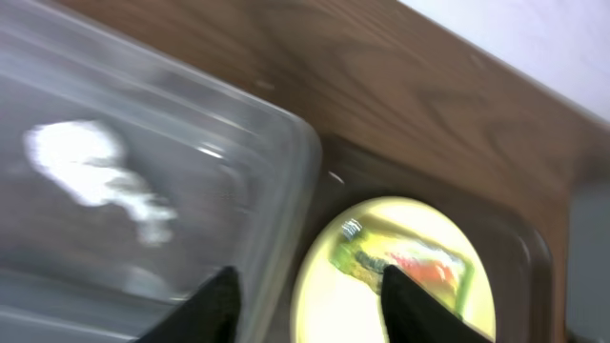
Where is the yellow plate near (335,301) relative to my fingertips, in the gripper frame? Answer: right 0.023 m, down 0.129 m, forward 0.105 m
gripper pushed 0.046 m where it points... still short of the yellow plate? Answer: yep
